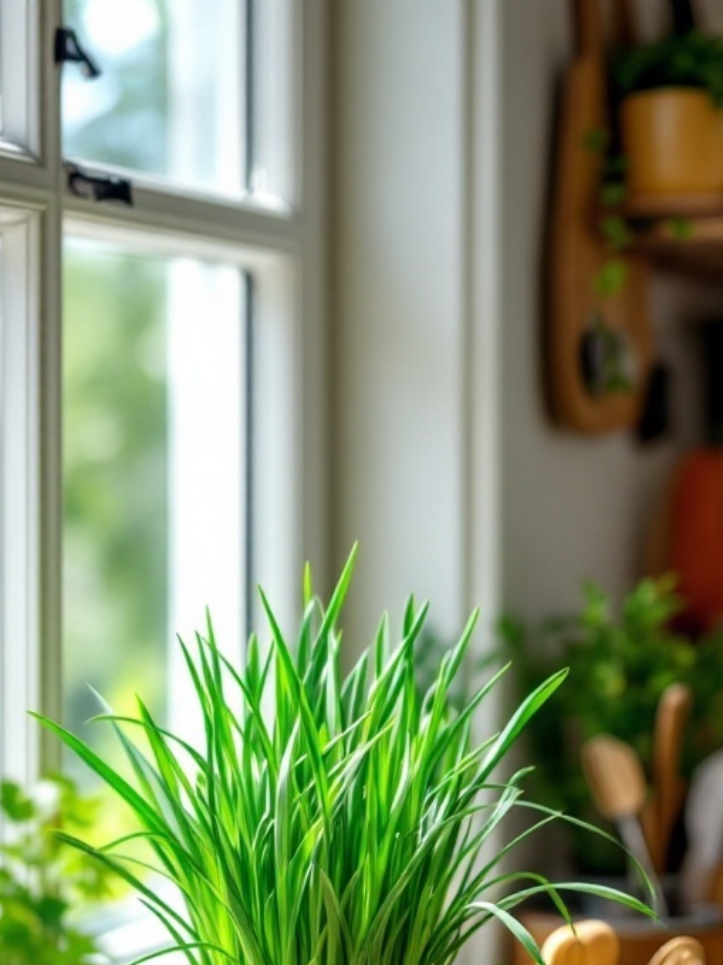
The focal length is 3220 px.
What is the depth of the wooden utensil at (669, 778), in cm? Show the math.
Edge pixels: (675, 684), (659, 873)
True span ≈ 12.6 cm
Apparent span = √((675 − 659)² + (873 − 684)²) = 190 px
Distance from the camera = focal length × true span / apparent span = 3220 × 12.6 / 190 = 213.5 cm
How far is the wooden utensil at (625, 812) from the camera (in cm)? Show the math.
Edge pixels: (599, 736), (665, 918)
True span ≈ 12.4 cm
Apparent span = √((665 − 599)² + (918 − 736)²) = 194 px
Distance from the camera = focal length × true span / apparent span = 3220 × 12.4 / 194 = 205.8 cm
